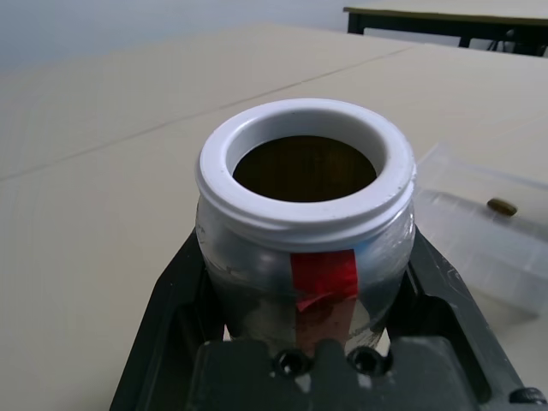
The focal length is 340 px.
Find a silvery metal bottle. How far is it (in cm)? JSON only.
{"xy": [305, 240], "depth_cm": 6.5}
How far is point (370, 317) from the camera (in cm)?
8.1
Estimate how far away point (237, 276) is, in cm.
7.4
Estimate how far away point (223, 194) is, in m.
0.07
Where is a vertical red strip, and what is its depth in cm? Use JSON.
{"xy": [324, 276], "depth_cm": 6.8}
